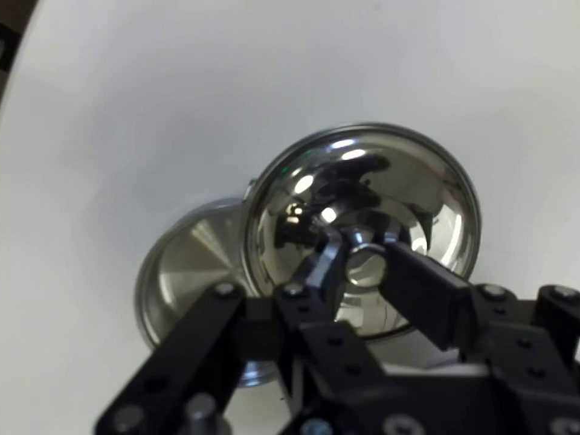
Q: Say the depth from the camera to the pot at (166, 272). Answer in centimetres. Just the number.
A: 24.3
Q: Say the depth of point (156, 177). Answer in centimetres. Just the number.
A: 24.0
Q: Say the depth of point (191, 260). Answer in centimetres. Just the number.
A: 24.4
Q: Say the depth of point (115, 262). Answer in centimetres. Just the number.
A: 25.1
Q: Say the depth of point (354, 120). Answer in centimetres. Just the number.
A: 24.8
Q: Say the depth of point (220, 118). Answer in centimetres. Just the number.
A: 23.6
